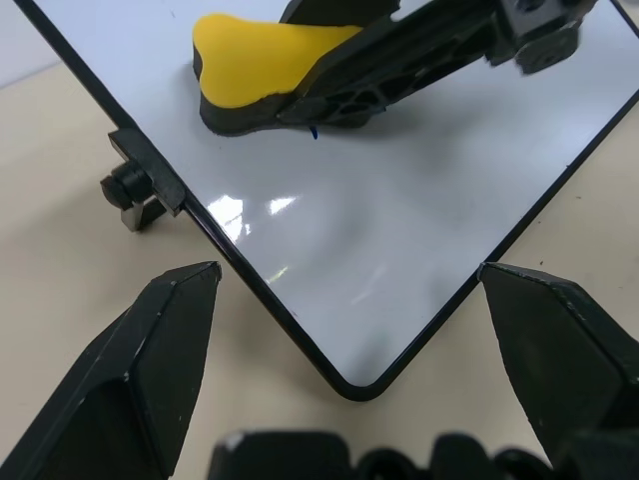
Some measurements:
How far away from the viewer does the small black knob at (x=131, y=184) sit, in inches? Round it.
From the viewpoint of this photo, the small black knob at (x=131, y=184) is 5 in away.
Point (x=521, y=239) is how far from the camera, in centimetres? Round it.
The camera is separated from point (x=521, y=239) by 18 cm.
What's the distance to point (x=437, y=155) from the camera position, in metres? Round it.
The distance between the lens and point (x=437, y=155) is 0.17 m.
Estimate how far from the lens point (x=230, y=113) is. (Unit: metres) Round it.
Point (x=230, y=113) sits 0.14 m from the camera.
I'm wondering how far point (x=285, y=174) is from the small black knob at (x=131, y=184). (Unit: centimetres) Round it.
The segment joining the small black knob at (x=131, y=184) and point (x=285, y=174) has a length of 5 cm.
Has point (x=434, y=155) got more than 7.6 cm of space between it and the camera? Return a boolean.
True
